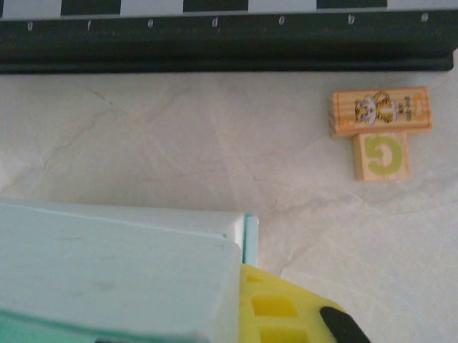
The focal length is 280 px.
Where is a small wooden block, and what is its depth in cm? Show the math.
Location: (382, 158)
Edges: (380, 133), (383, 180)
Apparent size = sqrt((383 - 380)^2 + (180 - 133)^2) = 47 px
Actual size ≈ 3.0 cm
Distance from the camera = focal length * actual size / apparent size = 280 * 3.0 / 47 = 17.9 cm
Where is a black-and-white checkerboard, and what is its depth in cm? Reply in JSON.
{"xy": [13, 13], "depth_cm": 18.0}
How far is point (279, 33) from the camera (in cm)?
16.3
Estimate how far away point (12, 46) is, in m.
0.181
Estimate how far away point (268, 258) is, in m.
0.190
